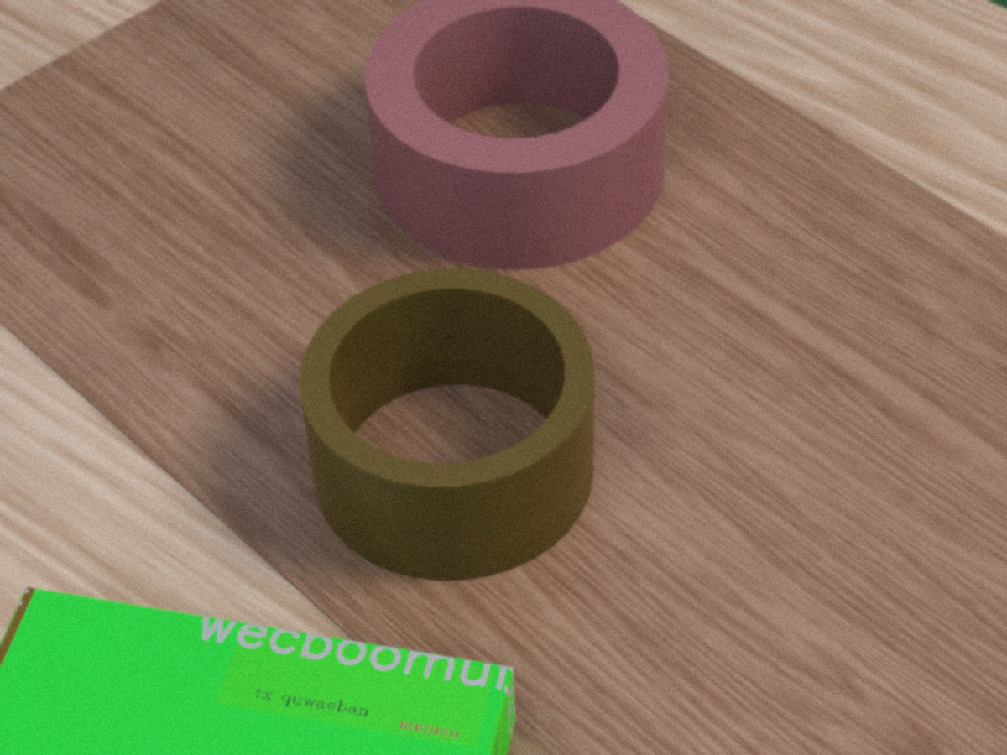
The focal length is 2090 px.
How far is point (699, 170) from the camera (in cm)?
80.5
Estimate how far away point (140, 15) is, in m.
0.879
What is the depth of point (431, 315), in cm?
70.7
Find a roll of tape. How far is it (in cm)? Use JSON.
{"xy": [438, 350], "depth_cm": 72.0}
